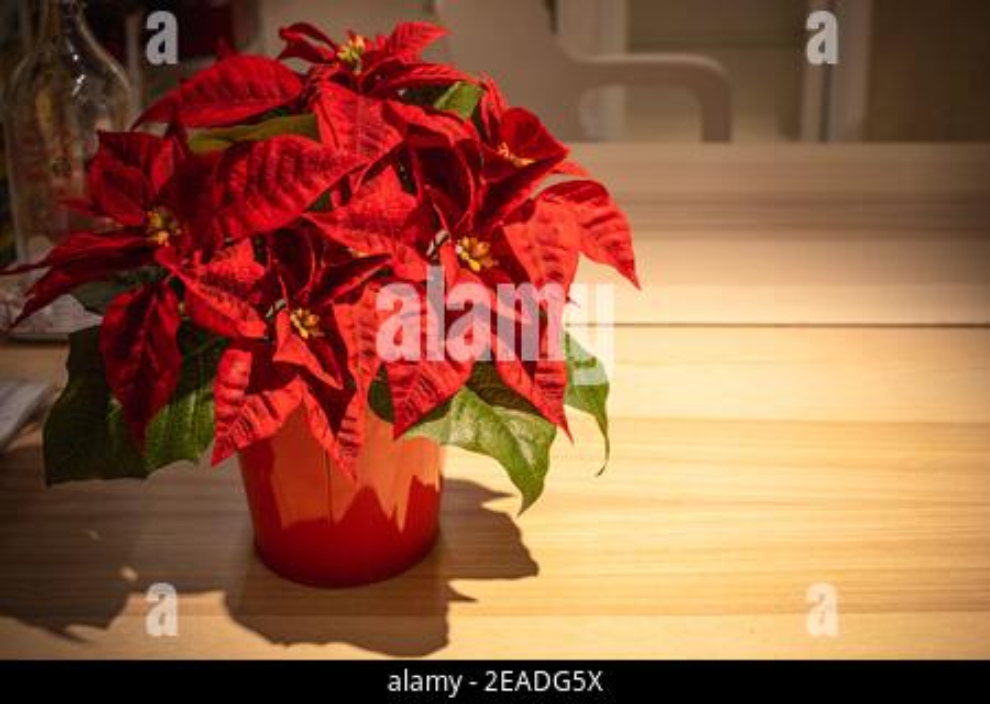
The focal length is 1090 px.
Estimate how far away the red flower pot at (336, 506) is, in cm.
60.9
